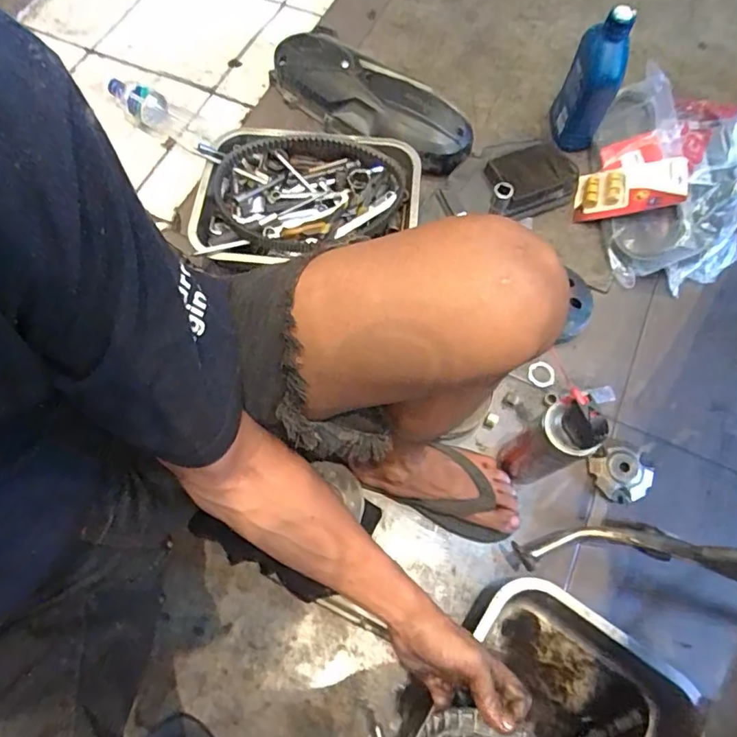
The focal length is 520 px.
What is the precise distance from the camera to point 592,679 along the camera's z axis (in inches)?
26.83

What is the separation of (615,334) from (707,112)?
503 mm

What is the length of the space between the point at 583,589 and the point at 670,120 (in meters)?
0.85

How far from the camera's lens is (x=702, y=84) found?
1.15m

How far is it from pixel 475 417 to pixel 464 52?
0.82 meters

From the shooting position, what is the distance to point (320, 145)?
3.026 ft

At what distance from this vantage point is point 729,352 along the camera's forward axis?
33.73 inches

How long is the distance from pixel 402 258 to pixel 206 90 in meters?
1.04

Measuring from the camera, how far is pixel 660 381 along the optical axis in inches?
33.29

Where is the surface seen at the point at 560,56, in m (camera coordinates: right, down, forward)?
(0.392, -0.640, 1.058)

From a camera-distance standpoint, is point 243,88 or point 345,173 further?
point 243,88

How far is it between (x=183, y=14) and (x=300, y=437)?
1.43 meters

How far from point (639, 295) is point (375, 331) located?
734mm

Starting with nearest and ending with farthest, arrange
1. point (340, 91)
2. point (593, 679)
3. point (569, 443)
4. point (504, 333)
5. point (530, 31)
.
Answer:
1. point (504, 333)
2. point (569, 443)
3. point (593, 679)
4. point (340, 91)
5. point (530, 31)

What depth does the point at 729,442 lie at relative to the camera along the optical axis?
816 millimetres

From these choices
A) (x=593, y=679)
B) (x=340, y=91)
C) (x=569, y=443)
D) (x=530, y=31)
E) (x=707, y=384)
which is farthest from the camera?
(x=530, y=31)

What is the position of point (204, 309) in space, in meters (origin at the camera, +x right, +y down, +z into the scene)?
(-0.109, -0.039, 0.341)

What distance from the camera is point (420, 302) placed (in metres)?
0.30

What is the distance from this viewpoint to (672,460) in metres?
0.80

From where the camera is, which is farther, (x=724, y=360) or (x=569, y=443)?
(x=724, y=360)

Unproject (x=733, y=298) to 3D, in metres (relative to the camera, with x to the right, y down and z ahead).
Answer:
(0.602, -0.117, 0.875)

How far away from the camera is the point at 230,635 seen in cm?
67.9
